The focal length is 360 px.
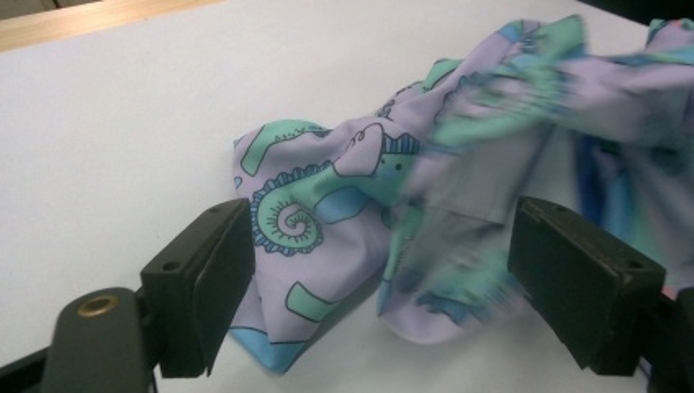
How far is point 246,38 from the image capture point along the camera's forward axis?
28.0 centimetres

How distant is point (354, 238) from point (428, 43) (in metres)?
0.236

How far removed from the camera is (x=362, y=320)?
0.146 meters

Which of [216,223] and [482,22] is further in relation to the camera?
[482,22]

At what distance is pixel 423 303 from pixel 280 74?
0.645 ft

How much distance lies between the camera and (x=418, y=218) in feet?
0.351

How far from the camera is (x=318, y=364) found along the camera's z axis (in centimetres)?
13.4

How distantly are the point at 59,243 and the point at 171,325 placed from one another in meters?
0.133

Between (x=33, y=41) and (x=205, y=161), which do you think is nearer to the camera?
(x=205, y=161)

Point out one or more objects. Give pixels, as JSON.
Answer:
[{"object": "cloth", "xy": [360, 189]}]

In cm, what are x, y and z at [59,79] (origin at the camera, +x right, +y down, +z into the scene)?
(-18.7, -7.6, 22.8)

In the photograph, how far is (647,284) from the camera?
0.062 m

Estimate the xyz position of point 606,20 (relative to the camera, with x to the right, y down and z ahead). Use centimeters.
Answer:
(26.4, -18.0, 35.9)

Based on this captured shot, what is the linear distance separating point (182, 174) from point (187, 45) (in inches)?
5.28

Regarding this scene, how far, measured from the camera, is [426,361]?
0.138 m

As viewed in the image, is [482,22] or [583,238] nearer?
[583,238]

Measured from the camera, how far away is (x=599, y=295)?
0.212ft

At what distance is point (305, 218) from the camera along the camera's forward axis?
14.1 cm
